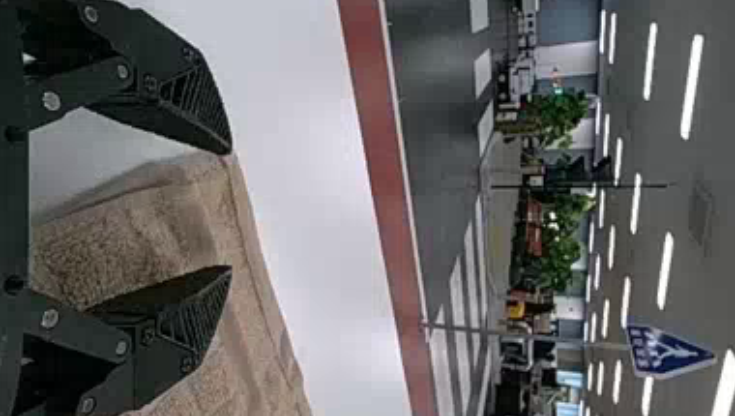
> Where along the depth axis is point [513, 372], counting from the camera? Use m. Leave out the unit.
8.54
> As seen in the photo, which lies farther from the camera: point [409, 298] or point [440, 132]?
point [440, 132]
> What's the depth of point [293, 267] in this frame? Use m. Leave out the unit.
0.29
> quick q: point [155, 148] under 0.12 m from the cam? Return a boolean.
False
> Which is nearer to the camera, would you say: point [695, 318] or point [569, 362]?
point [695, 318]
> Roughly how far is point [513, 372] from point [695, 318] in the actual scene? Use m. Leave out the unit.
4.34
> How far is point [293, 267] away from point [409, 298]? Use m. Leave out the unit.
3.25
